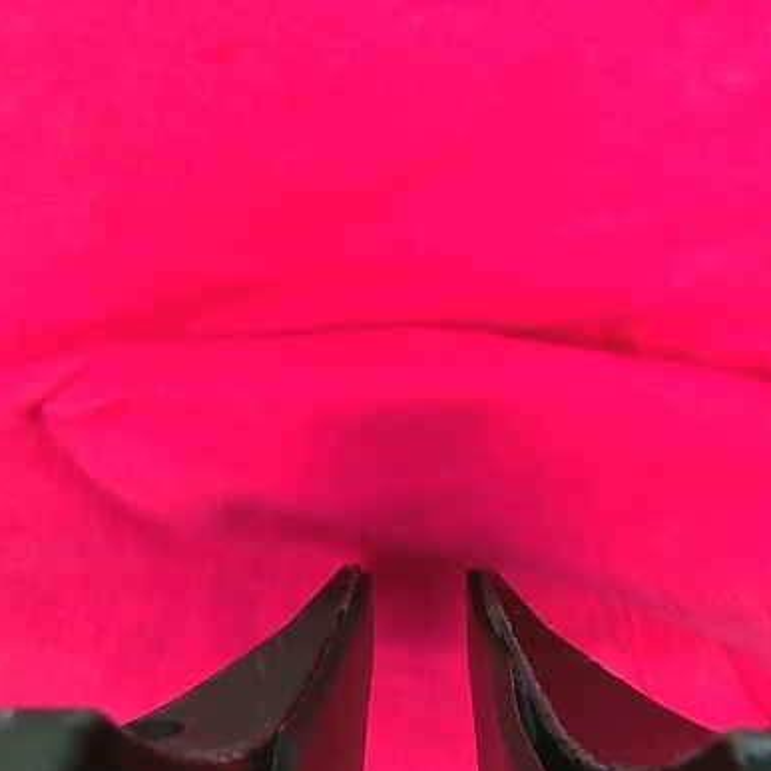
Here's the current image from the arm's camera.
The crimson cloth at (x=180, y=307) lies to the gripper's left.
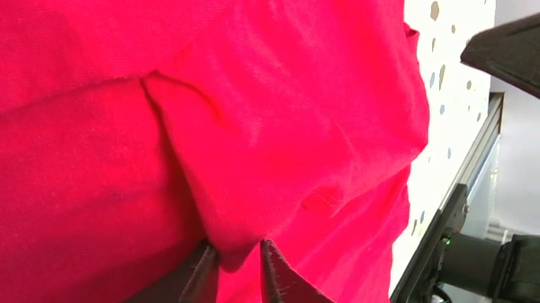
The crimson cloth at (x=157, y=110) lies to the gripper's left.
